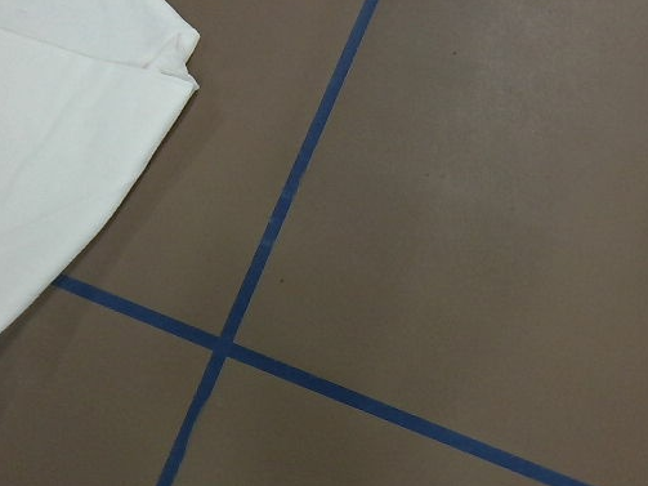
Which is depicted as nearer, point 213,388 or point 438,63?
point 213,388

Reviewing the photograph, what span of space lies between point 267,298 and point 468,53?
0.779ft

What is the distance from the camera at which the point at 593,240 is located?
0.416 m

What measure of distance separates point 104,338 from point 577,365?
326 mm

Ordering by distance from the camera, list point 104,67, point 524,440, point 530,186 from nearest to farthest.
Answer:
1. point 524,440
2. point 530,186
3. point 104,67

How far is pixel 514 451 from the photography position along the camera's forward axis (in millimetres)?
396

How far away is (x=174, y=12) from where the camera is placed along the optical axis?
0.462 m

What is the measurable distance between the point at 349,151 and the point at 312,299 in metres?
0.112

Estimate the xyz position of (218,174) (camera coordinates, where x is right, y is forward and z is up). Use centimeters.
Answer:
(-7.8, 44.0, 5.0)

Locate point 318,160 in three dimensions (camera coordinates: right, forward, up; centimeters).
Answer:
(-0.4, 43.7, 6.1)

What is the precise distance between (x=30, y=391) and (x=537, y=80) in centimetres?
42.6

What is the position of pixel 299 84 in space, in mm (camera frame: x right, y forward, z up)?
(-19, 448, 120)

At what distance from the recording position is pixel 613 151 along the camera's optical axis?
42.6 cm

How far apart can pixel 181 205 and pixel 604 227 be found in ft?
1.002

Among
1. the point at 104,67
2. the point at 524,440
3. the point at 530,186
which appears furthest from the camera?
the point at 104,67

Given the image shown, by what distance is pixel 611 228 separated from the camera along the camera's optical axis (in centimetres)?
41.7

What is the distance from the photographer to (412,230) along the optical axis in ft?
1.393

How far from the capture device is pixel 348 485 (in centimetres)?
39.9

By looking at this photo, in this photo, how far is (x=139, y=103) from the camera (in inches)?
17.37

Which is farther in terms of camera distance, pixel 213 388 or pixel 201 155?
pixel 201 155

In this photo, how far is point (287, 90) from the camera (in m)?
0.448

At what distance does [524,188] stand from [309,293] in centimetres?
17.2

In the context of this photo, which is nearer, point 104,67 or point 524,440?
point 524,440
